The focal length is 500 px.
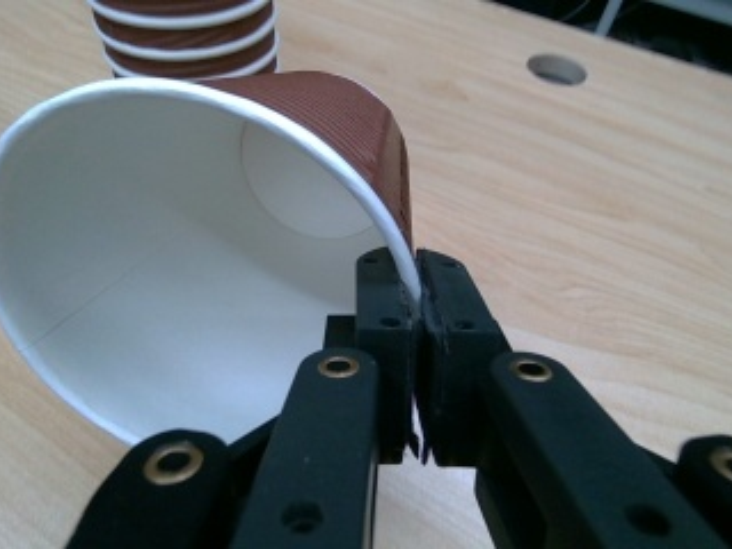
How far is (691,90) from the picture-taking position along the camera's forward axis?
1.338 ft

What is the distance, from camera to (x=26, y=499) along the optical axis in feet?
0.60

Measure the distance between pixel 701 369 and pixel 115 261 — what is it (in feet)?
0.85

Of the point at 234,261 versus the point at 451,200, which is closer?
the point at 234,261

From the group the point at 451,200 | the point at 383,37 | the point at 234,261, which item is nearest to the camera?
the point at 234,261

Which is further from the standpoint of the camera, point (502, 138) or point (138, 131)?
point (502, 138)

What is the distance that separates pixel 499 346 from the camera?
0.08 meters

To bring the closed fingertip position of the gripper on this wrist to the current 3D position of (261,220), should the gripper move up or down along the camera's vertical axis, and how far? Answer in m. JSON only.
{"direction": "up", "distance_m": 0.028}

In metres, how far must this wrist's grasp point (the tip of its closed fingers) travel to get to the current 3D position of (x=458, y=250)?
0.17

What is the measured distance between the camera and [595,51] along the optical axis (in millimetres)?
438

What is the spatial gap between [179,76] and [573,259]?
0.738ft

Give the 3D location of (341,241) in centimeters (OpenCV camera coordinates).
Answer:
(-1.0, -1.3, 20.2)

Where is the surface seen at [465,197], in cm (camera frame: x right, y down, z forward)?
(6.1, -4.7, 30.5)

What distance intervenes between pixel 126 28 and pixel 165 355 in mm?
149

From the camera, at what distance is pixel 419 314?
0.09 m

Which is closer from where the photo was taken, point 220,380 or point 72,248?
point 72,248

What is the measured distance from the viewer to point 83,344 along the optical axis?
13.7 cm

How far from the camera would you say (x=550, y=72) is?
1.345 ft

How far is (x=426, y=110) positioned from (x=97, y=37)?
26.9 cm

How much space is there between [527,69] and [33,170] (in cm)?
39.7

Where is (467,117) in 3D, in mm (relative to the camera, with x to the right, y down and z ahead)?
(74, -113, 359)

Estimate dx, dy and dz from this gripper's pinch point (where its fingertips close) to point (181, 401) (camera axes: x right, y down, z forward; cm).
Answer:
(-6.6, 3.3, 4.1)

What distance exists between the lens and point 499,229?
29.0 cm

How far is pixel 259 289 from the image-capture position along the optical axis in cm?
18.6

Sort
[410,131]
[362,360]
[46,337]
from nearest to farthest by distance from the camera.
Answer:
[362,360], [46,337], [410,131]

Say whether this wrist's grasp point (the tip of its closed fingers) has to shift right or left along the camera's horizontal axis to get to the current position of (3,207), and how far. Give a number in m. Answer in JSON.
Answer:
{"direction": "left", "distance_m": 0.081}

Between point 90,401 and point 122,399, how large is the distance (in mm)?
10
